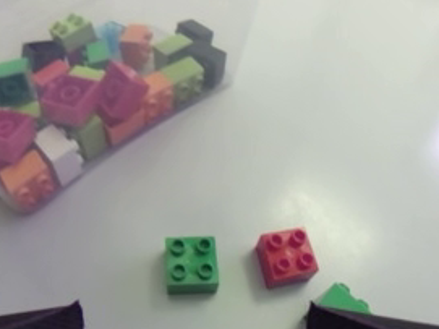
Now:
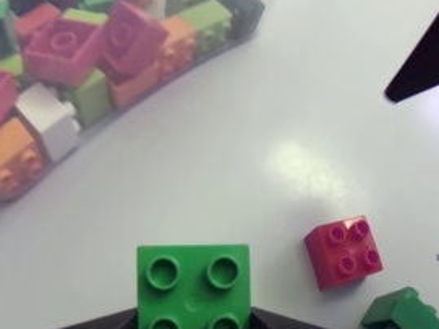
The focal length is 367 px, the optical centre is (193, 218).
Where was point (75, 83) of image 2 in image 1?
[79, 125]
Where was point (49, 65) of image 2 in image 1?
[59, 111]
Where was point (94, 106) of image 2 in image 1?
[94, 143]
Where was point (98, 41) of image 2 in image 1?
[95, 93]
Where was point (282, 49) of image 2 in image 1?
[252, 96]
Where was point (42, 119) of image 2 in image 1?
[54, 151]
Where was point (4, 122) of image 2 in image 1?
[25, 152]
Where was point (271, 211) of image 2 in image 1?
[230, 226]
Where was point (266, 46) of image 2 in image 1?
[238, 95]
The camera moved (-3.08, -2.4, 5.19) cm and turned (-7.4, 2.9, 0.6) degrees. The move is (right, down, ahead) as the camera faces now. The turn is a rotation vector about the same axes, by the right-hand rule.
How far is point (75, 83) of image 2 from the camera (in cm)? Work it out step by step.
Same point in image 1: (79, 125)
Lens distortion: too large to triangulate
Estimated depth ≈ 15.9 cm
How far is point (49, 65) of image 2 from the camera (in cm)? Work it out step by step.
Same point in image 1: (59, 111)
Lens distortion: too large to triangulate
Estimated depth ≈ 13.6 cm
